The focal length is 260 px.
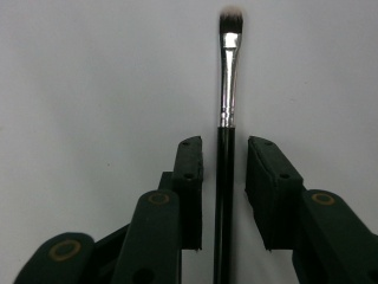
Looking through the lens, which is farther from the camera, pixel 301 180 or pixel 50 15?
pixel 50 15

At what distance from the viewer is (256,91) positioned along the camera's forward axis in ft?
0.365

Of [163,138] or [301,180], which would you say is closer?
[301,180]

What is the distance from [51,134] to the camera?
118mm

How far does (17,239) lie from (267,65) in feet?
0.450

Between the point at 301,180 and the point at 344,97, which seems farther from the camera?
the point at 344,97

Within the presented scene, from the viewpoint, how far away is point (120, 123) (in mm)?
116

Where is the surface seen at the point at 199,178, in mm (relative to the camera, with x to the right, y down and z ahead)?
(3, 11, 77)

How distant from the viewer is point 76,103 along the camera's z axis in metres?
0.117

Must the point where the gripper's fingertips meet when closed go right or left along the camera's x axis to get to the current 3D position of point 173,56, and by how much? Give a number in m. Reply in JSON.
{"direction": "left", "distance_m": 0.022}

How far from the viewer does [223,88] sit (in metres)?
0.111

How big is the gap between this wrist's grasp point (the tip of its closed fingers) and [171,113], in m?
0.031

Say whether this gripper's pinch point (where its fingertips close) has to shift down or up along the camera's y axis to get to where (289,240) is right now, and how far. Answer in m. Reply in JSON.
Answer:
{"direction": "down", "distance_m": 0.020}

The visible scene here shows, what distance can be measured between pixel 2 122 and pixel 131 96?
6.0 centimetres

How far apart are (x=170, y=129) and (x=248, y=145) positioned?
35 millimetres

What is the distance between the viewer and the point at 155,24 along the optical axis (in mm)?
115

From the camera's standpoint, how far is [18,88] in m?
0.119

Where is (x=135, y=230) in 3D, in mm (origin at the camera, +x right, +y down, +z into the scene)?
(-12, 20, 58)

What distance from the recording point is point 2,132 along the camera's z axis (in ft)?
0.394

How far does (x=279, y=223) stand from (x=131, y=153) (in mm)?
70

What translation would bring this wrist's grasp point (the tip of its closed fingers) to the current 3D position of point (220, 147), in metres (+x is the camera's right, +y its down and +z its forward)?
(-0.003, -0.006, -0.013)

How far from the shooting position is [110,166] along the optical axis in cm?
11.6

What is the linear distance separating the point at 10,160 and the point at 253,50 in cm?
12.0

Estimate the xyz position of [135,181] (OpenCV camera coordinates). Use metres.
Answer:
(-0.024, 0.018, 0.115)
